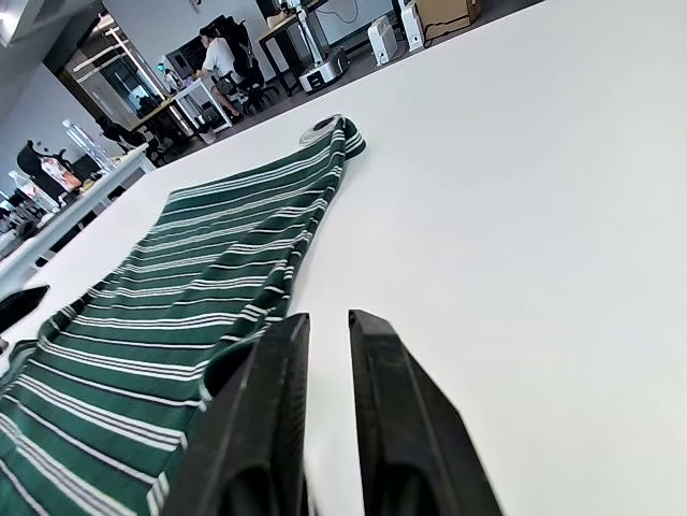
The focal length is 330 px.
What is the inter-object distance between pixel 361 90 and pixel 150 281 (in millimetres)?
371

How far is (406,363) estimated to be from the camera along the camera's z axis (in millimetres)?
69

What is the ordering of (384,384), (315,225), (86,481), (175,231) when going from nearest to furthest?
1. (384,384)
2. (86,481)
3. (315,225)
4. (175,231)

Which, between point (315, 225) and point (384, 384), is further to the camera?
point (315, 225)

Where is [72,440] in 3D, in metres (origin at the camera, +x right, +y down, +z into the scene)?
(-0.186, 0.110, 0.224)

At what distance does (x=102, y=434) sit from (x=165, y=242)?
26.3 cm

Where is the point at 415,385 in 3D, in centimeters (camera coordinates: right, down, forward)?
(1.5, 2.1, 6.5)

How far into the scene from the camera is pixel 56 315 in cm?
38.5

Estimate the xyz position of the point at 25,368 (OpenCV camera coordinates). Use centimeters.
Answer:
(-35.2, 9.7, 35.9)

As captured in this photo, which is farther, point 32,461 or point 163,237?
point 163,237

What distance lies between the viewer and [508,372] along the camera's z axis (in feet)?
0.425

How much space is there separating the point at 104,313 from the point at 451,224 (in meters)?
0.369

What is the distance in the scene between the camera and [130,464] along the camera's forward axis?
18.4 cm

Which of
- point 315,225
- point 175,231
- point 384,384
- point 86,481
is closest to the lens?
point 384,384

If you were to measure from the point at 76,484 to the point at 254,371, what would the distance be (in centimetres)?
21.7

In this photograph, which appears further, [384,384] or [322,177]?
[322,177]

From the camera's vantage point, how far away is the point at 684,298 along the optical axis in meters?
0.116

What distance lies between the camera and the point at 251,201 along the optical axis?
379 millimetres

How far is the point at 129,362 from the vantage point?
257 mm

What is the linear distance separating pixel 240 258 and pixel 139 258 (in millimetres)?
224

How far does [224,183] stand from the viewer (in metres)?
0.443

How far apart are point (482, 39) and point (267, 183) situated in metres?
0.301

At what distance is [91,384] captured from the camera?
263 millimetres
